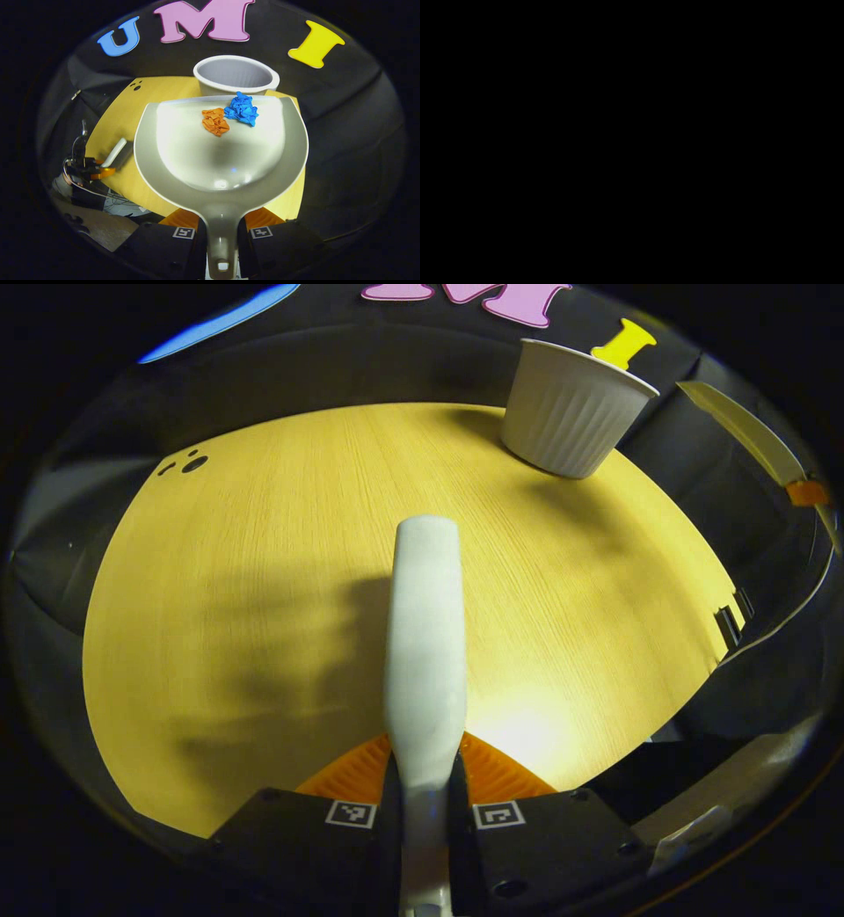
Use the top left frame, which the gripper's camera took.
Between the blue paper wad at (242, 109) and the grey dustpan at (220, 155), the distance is 3 inches.
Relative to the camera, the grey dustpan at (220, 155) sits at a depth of 6 inches.
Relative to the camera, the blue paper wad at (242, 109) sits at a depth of 6 inches.
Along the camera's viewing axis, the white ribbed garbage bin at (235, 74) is 16 inches out.
